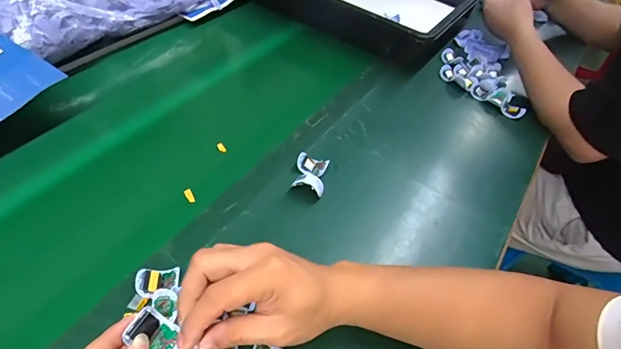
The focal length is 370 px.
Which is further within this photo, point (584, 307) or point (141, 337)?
point (584, 307)

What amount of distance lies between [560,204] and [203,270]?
29.74 inches

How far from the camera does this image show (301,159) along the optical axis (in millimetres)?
531

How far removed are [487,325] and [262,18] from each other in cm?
80.5

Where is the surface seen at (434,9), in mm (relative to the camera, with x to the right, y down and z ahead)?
(318, -425, 963)

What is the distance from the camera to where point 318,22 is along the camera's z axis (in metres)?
0.81

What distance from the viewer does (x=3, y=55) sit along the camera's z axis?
0.56 meters

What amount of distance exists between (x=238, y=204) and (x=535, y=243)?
2.163 ft

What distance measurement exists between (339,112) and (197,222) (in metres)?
0.29

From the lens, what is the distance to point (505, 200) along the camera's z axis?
0.54 m

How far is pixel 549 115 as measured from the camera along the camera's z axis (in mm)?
644

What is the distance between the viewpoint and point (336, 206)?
0.50 meters

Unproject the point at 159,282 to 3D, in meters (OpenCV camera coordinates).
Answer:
(-0.161, 0.115, 0.400)

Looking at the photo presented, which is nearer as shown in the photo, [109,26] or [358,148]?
[358,148]

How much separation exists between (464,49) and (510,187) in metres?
0.37

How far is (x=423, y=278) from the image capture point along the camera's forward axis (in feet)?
1.19

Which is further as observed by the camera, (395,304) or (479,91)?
(479,91)

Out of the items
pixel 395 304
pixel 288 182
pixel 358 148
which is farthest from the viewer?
pixel 358 148

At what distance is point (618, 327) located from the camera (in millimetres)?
290

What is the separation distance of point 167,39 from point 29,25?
0.802 feet

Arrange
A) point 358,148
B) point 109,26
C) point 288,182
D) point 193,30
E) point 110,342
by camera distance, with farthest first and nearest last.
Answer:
point 193,30 > point 109,26 > point 358,148 > point 288,182 > point 110,342

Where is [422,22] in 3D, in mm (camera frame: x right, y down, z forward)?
(307, -417, 1026)

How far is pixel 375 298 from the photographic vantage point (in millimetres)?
337
